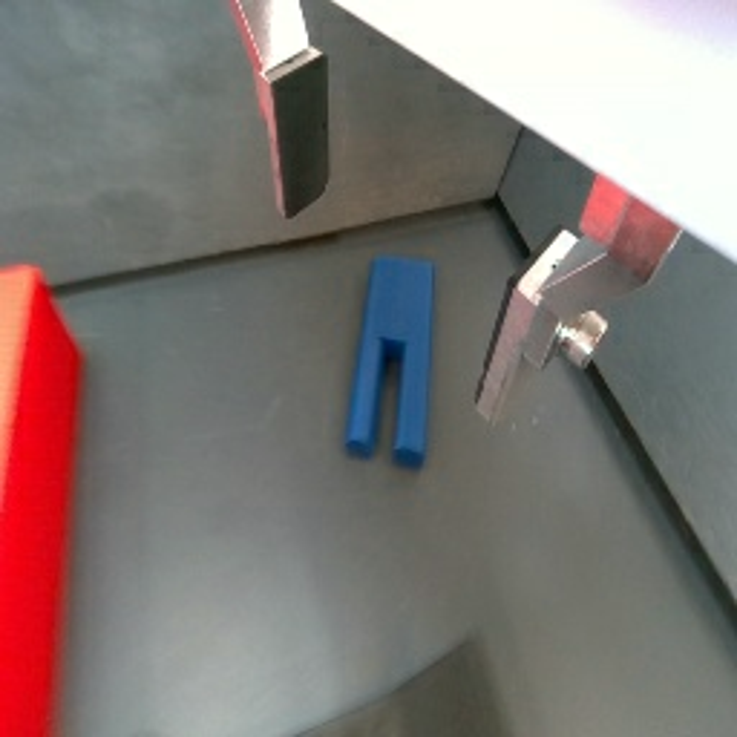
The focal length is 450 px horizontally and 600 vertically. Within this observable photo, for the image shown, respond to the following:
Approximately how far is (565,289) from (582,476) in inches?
6.05

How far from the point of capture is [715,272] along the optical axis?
0.723 feet

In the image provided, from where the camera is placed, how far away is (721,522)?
197 mm

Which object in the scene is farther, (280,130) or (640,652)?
(640,652)

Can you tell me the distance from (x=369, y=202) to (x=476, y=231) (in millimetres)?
77

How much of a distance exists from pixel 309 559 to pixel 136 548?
0.257 ft

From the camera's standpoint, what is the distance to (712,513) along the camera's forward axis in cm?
20.0

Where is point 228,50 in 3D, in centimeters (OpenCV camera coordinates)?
(-7.8, -14.4, 26.8)

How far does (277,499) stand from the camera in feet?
0.711

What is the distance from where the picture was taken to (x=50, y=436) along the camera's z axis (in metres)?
0.202

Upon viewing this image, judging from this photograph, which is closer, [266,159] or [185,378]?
[185,378]

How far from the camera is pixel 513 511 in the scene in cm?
21.7

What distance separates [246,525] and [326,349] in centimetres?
8.8

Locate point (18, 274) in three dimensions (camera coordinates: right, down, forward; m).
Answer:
(-0.161, -0.034, 0.211)

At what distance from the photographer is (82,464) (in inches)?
8.70

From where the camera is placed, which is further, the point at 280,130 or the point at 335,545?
the point at 335,545

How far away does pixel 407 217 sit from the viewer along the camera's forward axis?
0.311m

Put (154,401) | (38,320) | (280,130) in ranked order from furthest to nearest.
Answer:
(154,401), (38,320), (280,130)

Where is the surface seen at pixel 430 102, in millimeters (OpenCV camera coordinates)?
(47, -134, 298)

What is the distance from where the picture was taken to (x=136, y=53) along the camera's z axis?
258 mm

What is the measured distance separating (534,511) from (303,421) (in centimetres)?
12.0

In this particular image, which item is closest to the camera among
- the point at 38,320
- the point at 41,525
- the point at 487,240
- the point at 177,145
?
the point at 41,525

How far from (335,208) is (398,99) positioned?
68 mm
